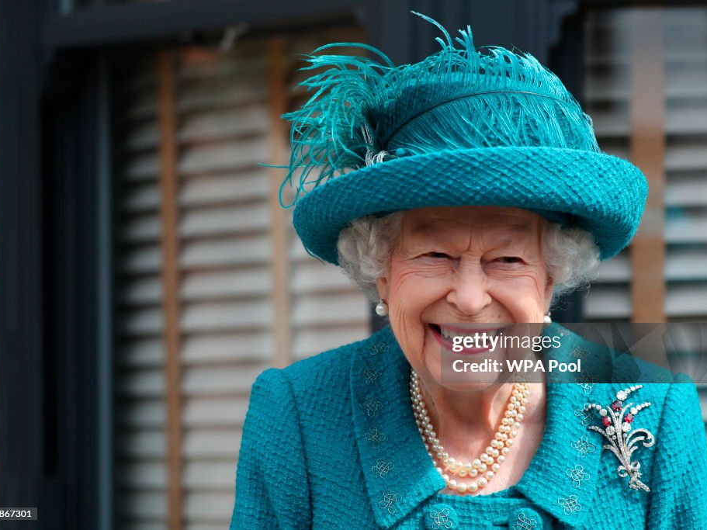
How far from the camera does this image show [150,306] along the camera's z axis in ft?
20.6

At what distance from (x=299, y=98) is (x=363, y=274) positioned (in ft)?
7.70

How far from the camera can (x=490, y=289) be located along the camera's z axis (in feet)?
10.4

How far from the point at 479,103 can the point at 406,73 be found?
8.2 inches

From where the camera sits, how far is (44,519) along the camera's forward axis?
234 inches

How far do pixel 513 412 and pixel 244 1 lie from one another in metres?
2.22

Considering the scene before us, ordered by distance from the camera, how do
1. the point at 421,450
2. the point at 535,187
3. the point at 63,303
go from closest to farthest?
the point at 535,187 → the point at 421,450 → the point at 63,303

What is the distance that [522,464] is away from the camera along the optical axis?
11.5ft

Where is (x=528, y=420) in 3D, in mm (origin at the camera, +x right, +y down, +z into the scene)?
(341, 303, 3586)

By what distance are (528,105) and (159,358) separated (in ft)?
10.6

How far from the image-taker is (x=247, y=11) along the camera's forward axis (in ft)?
17.7

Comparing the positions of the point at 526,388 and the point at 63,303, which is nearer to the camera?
the point at 526,388

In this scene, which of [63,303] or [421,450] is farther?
[63,303]

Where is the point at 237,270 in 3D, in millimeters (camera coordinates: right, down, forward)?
(-378, 18, 6041)

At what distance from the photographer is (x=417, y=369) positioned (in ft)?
11.1

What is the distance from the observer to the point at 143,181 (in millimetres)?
6297

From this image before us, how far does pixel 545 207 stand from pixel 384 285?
23.4 inches

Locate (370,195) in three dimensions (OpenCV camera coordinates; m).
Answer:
(0.03, -0.12, 3.12)

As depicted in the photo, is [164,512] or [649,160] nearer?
[649,160]

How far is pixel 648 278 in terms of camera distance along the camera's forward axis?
5.22m

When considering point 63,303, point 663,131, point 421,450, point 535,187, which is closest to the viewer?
point 535,187

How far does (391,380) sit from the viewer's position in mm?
3740

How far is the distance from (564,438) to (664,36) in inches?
78.3
